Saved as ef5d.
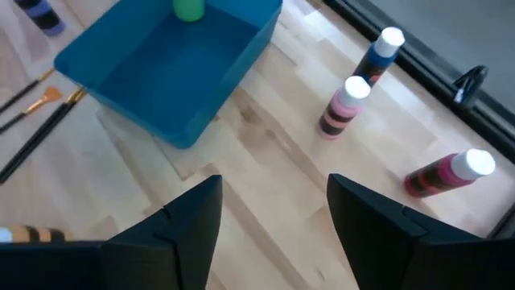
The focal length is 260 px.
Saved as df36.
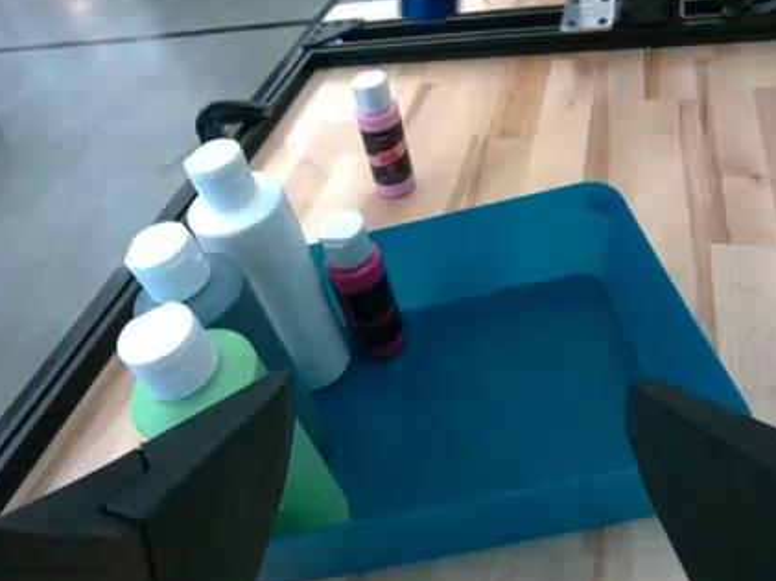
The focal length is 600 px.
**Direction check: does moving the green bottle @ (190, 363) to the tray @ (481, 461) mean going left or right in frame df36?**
right

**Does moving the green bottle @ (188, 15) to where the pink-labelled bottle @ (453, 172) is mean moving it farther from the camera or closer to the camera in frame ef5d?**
closer

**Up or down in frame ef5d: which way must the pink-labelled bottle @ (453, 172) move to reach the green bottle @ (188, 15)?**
up

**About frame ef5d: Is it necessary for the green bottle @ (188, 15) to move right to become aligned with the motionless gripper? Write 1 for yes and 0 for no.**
1

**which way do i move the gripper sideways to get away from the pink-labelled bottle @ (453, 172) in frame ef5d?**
left

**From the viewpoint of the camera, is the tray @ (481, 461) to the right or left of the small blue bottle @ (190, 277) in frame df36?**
right

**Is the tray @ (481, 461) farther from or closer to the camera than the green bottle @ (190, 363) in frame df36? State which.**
farther

